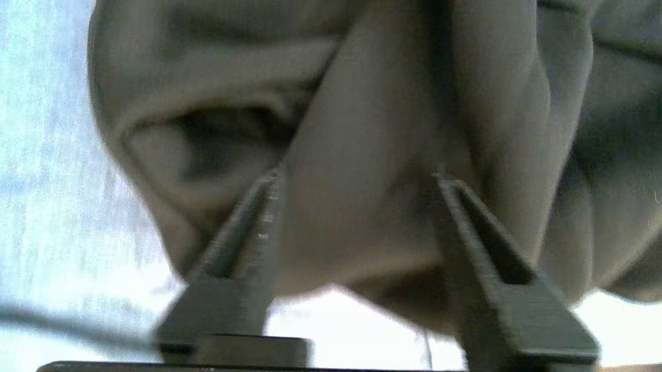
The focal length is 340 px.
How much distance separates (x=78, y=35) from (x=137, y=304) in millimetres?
147

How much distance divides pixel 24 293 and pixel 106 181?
0.245 ft

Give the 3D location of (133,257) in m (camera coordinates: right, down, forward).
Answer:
(-0.110, 0.038, 0.186)

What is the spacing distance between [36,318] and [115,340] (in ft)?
0.14

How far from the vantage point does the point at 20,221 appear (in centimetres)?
16.0

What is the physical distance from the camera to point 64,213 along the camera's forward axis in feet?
0.54

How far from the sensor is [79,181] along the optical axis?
16.2cm

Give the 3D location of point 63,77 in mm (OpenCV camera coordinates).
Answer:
(-118, -49, 146)

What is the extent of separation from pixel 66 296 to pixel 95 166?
0.08 meters

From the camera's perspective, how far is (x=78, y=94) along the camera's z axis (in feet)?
0.49

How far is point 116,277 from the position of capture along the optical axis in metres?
0.19

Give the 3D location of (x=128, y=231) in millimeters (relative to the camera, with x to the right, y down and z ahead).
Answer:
(-109, 23, 179)

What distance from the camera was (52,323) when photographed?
18.4 centimetres

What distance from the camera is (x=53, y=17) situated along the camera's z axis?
0.455 ft

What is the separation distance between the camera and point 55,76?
0.14 m

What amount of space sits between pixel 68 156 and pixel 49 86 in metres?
0.03

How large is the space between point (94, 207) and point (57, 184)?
0.02 meters

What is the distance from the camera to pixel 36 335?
0.597 ft
